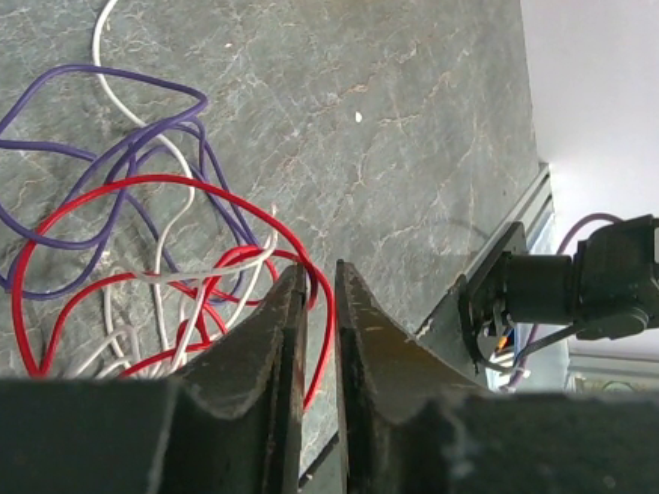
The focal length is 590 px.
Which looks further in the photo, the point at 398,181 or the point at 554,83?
the point at 554,83

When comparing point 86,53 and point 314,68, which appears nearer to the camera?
point 86,53

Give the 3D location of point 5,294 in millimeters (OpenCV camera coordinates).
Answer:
(-88, 13, 160)

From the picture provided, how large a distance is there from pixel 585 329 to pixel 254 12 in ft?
1.24

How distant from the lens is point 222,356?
90 millimetres

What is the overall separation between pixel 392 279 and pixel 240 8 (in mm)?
191

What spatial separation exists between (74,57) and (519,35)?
0.62 m

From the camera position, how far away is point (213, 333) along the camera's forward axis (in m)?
0.23

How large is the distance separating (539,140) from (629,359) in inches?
13.77

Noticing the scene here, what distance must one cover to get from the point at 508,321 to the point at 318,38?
33.6 cm

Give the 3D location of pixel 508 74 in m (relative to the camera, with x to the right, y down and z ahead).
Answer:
(0.196, -0.188, 0.632)

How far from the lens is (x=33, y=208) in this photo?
0.547 feet

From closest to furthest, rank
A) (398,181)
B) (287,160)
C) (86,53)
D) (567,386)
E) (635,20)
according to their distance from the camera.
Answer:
(86,53) → (287,160) → (398,181) → (635,20) → (567,386)

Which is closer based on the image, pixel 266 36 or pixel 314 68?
pixel 266 36

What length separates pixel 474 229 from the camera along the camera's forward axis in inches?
20.21

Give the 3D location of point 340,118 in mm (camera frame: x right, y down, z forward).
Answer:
(6, -70, 316)

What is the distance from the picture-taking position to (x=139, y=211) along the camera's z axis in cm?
19.9

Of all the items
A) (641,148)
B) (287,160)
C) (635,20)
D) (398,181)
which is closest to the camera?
(287,160)

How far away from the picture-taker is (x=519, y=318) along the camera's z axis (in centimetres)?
53.2

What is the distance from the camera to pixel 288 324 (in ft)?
0.38

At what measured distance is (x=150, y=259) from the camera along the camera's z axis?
20.3 centimetres

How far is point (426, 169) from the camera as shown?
42.0cm

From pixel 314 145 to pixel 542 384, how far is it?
53.5 centimetres
